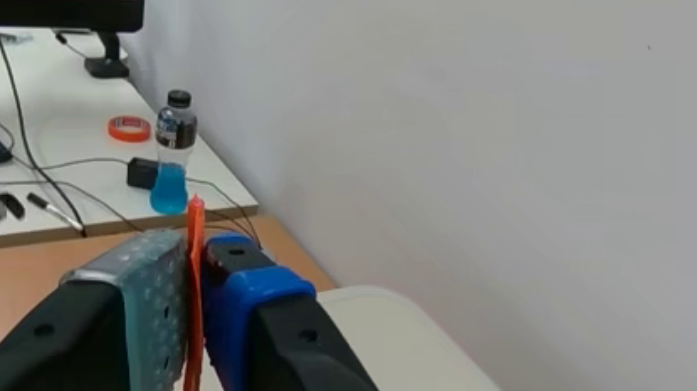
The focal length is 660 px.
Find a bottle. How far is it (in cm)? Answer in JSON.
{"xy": [175, 123], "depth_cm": 109.2}
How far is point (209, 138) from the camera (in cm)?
145.6
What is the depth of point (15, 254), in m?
1.042
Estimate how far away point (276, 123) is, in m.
1.203
